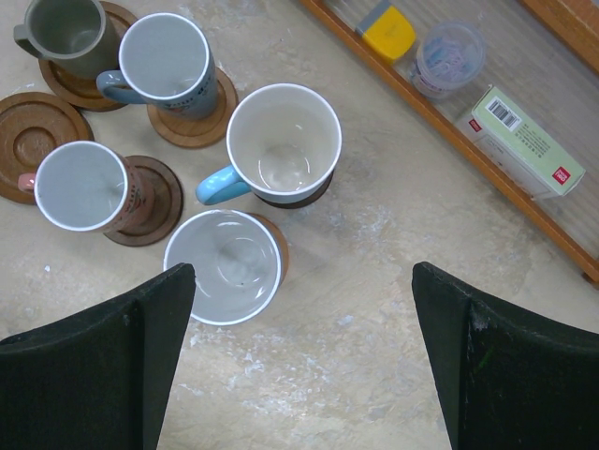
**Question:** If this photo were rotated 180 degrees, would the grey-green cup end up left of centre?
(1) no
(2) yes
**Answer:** 1

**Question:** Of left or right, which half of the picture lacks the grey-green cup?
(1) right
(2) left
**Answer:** 1

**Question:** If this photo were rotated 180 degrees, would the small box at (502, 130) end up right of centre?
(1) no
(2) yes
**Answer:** 1

